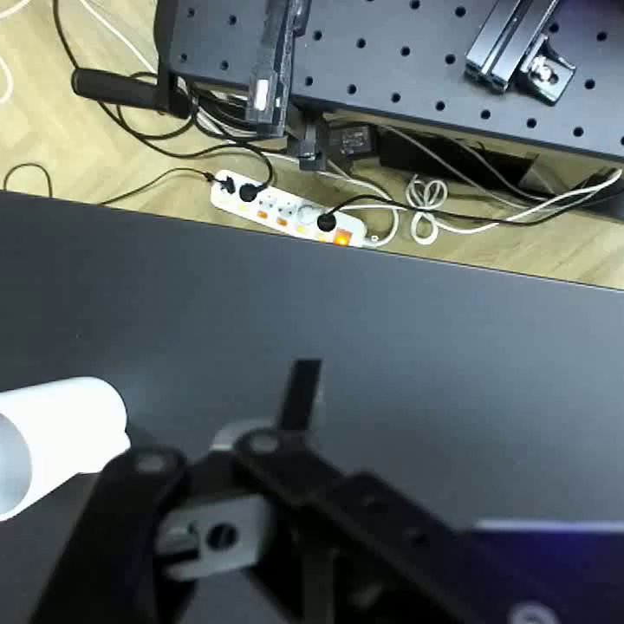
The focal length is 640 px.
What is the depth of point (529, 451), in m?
0.501
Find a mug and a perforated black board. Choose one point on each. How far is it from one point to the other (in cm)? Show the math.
Mug: at (53, 438), depth ≈ 45.9 cm
Perforated black board: at (601, 95), depth ≈ 46.1 cm
Difference in the image plane ≈ 46.7 cm
Depth difference = 46.1 - 45.9 = 0.2 cm
Total distance = √(difference in the image plane² + depth difference²) = √(46.7² + 0.2²) = 46.7 cm
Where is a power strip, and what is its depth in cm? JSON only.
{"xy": [287, 211], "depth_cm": 133.3}
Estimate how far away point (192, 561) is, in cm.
10.8
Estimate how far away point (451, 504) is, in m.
0.514
